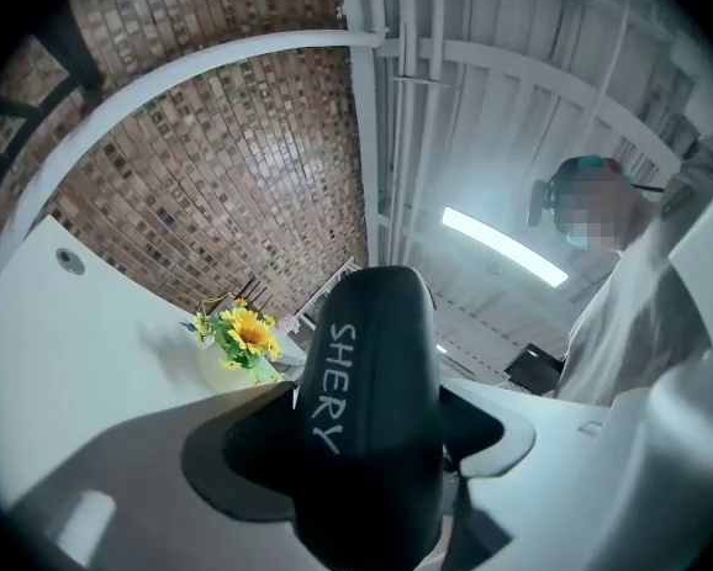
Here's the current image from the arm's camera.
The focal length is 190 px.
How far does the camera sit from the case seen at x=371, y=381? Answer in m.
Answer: about 0.08 m
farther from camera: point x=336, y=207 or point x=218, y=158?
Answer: point x=336, y=207
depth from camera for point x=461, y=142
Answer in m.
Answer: about 1.34 m
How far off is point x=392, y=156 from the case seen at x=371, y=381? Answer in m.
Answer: about 2.43 m
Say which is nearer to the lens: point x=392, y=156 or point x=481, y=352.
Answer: point x=392, y=156
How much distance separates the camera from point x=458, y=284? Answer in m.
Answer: about 2.81 m
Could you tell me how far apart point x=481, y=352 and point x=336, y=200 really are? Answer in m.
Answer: about 4.31 m
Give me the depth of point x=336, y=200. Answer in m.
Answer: about 1.66 m
